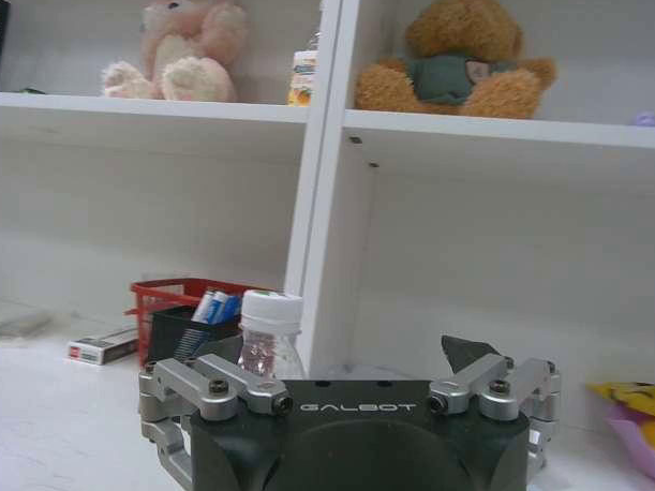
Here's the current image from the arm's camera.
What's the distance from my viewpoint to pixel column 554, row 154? 41.9 centimetres
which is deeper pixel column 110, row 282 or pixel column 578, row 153 pixel column 110, row 282
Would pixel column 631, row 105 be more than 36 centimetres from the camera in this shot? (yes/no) yes
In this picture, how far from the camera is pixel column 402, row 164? 57.3 centimetres
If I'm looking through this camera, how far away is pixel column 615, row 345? 56.7 centimetres
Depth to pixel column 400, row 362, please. 64.1 centimetres
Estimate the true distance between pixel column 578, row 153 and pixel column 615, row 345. 31.2 centimetres
